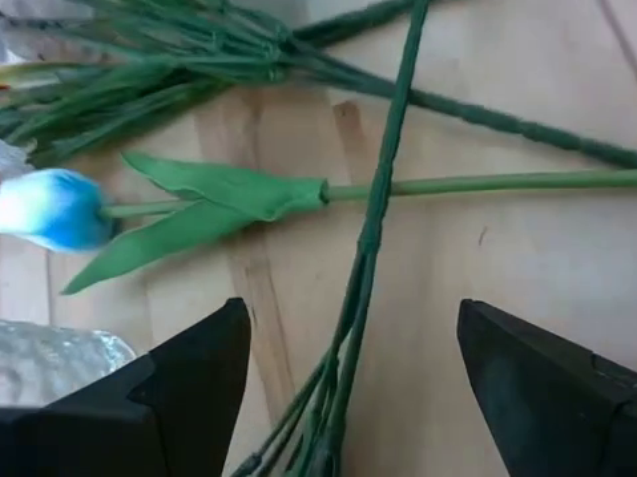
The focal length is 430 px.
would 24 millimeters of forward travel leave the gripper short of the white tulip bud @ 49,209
yes
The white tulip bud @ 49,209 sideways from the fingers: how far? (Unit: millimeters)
left 110 millimeters
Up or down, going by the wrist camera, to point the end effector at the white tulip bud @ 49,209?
up
